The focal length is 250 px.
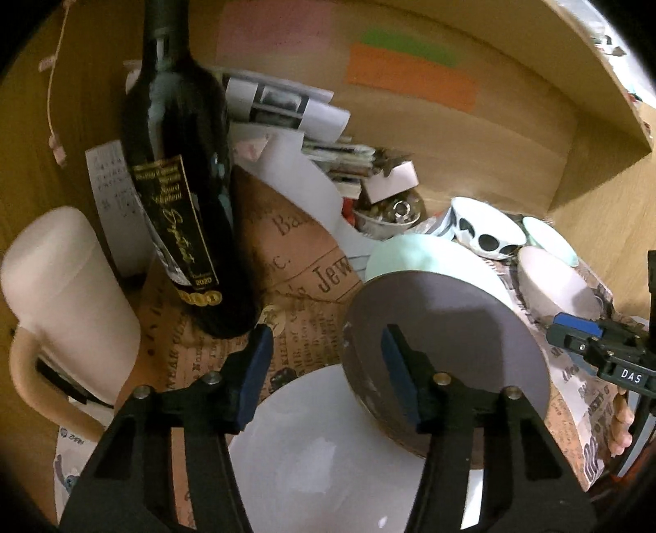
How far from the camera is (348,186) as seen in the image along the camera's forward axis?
26.3cm

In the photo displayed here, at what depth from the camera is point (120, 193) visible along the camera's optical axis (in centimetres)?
15.6

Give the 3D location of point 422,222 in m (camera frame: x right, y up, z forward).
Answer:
(0.133, 0.058, 0.329)

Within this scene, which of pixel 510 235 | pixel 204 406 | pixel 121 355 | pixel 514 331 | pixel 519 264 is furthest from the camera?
pixel 510 235

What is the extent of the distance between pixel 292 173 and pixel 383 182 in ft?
0.445

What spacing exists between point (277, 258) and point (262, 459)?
0.163 meters

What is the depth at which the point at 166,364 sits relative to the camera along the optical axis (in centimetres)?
17.1

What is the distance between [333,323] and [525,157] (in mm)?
472

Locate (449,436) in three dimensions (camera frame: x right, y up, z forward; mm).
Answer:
(33, -47, 51)

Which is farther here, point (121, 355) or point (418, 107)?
point (418, 107)

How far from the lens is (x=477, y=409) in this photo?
0.208ft

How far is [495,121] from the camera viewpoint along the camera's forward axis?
30.2 centimetres

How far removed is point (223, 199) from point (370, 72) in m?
0.275

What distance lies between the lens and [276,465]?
0.389 feet

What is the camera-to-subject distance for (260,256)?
0.220m

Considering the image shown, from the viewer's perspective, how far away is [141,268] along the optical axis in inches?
8.34

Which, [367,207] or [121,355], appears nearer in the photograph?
[121,355]

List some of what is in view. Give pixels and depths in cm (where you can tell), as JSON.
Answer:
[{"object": "dark plum plate", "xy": [451, 336], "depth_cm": 19.9}, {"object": "white plate", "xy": [328, 459], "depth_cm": 13.0}, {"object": "mint plate", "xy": [414, 254], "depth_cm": 30.7}, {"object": "dark wine bottle", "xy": [181, 185], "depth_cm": 11.4}, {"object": "cream mug", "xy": [62, 295]}]
